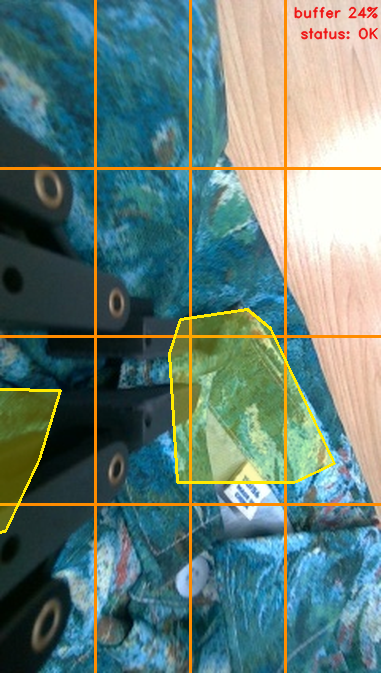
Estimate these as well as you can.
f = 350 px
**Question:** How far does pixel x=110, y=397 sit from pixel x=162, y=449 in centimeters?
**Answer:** 2.6 centimetres

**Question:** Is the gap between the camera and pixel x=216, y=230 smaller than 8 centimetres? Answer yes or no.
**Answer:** no

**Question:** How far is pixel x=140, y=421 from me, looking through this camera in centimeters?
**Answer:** 7.4 centimetres

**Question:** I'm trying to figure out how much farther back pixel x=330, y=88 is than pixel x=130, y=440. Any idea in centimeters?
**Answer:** 8.2 centimetres

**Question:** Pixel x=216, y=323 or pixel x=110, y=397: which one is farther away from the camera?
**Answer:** pixel x=216, y=323

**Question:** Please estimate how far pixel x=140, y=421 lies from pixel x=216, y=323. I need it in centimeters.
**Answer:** 4.6 centimetres

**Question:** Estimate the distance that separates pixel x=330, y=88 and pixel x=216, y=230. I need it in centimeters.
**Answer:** 11.2 centimetres

